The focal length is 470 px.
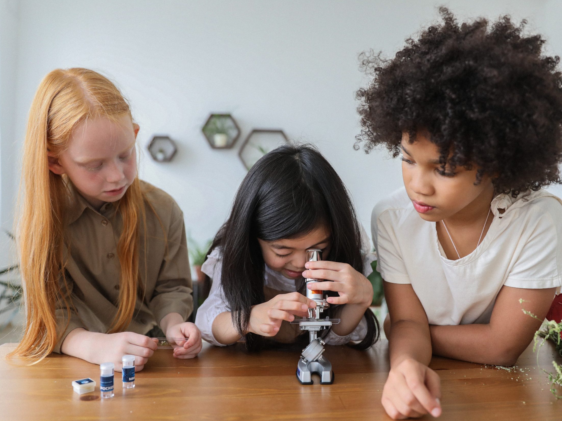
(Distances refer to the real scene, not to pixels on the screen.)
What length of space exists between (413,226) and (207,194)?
3271mm

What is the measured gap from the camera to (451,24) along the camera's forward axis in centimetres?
100

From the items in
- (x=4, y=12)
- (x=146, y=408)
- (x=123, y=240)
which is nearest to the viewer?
(x=146, y=408)

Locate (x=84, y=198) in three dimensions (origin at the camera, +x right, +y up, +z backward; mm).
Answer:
(-541, 34, -1333)

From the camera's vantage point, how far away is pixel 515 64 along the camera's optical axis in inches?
33.6

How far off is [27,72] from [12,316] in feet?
6.64

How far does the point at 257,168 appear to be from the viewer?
1.18 meters

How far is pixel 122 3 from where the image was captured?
4.12 meters

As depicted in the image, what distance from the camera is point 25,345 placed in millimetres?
1127

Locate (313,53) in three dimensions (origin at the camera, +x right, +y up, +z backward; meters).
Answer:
(0.30, 1.43, -4.30)

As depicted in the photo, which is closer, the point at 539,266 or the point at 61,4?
the point at 539,266

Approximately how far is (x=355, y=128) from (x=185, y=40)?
1.70 meters

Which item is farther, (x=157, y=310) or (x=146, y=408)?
(x=157, y=310)

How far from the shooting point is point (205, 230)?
14.2 feet

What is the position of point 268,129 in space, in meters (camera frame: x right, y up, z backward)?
(-0.11, 0.73, -4.29)

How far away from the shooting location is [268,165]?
3.84ft

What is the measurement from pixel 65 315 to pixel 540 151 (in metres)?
1.16

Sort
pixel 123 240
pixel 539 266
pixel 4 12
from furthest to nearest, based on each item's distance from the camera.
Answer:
pixel 4 12 > pixel 123 240 > pixel 539 266

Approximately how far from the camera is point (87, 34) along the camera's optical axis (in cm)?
412

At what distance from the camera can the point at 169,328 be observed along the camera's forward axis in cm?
128

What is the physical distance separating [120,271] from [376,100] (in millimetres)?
835

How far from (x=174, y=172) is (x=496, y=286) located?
3504mm

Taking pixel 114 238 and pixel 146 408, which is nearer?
pixel 146 408
